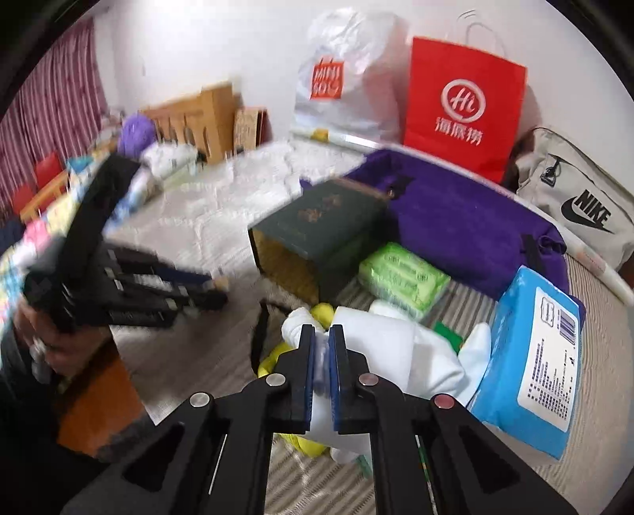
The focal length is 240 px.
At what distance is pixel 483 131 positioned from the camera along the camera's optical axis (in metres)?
0.328

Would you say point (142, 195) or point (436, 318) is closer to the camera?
point (436, 318)

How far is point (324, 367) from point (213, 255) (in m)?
0.211

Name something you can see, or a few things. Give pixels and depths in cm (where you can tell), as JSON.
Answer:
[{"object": "white Miniso bag", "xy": [344, 87], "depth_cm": 38.6}, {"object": "white soft toy", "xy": [392, 345], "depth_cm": 13.0}, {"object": "red paper bag", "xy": [463, 107], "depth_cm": 32.3}, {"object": "purple towel", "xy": [467, 222], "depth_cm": 30.1}, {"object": "grey Nike bag", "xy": [582, 202]}]

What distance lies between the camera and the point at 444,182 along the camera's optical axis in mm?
355

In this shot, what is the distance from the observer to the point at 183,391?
0.522ft

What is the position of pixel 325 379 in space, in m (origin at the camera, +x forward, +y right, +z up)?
(0.103, 0.001, -0.050)

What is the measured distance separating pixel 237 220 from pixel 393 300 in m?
0.224

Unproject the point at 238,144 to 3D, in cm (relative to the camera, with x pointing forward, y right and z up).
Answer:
(85.0, -33.6, 50.5)

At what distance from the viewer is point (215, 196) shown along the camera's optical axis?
356 millimetres

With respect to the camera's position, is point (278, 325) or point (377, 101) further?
point (377, 101)

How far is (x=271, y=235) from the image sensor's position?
18.8 centimetres

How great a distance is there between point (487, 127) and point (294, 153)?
396 mm

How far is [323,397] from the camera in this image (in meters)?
0.102

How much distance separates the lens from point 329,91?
1.340 ft

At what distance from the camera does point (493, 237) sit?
0.906 feet

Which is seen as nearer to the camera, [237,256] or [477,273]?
[477,273]

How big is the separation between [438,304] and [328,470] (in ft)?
0.584
